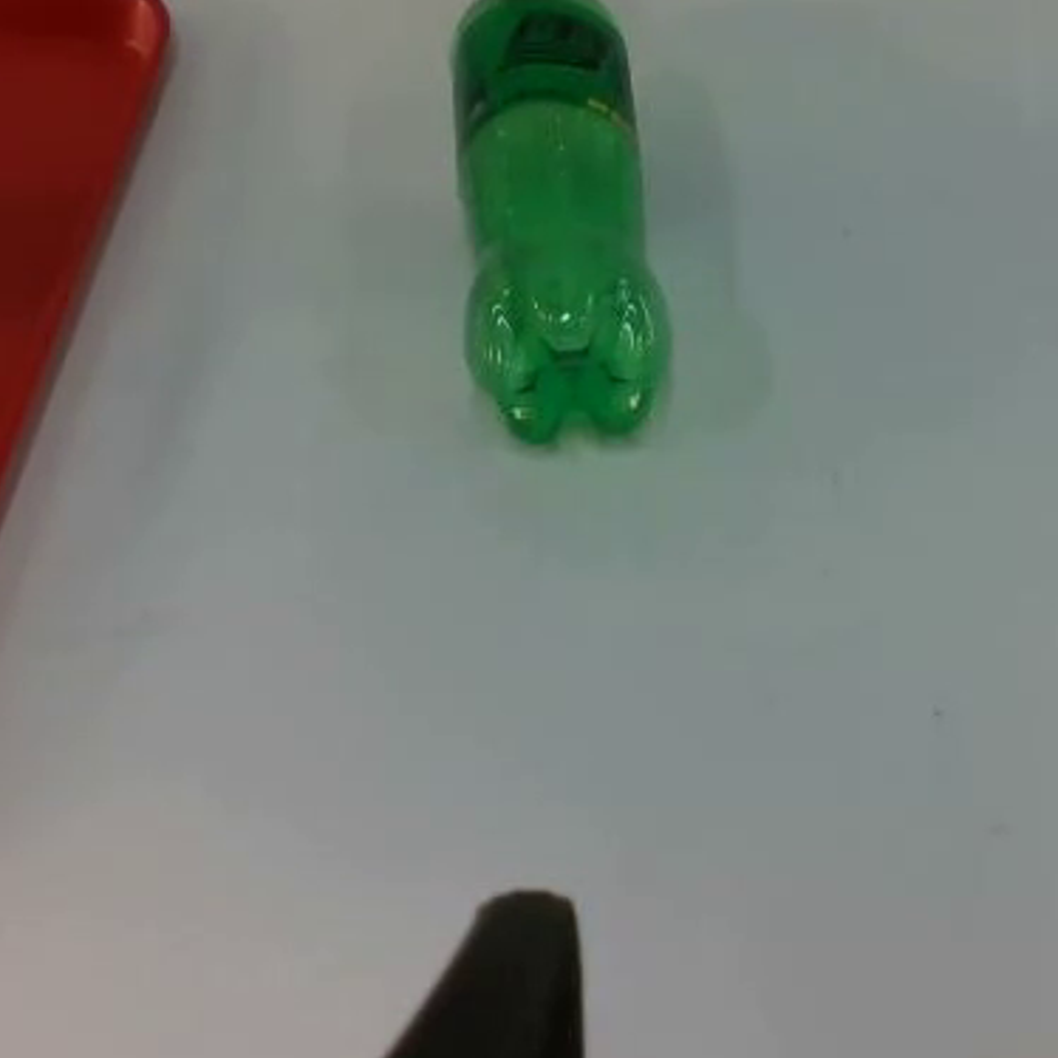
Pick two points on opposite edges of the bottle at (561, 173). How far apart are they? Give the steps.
Actual span ≈ 5.6 cm
Edges: (461, 178), (639, 170)
Apparent span = sqrt((639 - 461)^2 + (178 - 170)^2) = 178 px
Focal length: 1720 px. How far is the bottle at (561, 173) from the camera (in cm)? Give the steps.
Depth = focal length * actual span / apparent span = 1720 * 5.6 / 178 = 54.1 cm
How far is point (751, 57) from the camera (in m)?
0.650
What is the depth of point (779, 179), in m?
0.604
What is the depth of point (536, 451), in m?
0.524
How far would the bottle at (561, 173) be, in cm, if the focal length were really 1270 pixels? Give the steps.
Depth = focal length * actual span / apparent span = 1270 * 5.6 / 178 = 40.0 cm
